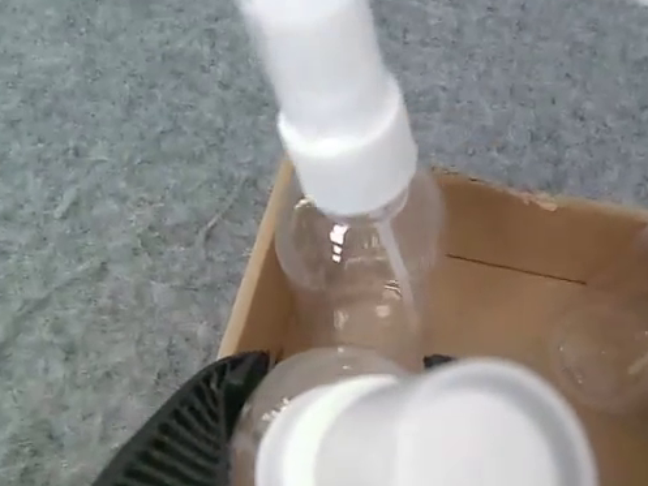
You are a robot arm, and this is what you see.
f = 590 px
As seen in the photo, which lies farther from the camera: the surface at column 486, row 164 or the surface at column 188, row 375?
surface at column 486, row 164
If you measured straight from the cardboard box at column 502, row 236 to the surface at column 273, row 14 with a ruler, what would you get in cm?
14.5
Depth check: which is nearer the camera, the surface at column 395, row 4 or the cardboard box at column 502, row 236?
cardboard box at column 502, row 236
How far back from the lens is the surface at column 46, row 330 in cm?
24.0
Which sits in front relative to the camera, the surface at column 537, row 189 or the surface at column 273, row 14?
surface at column 273, row 14
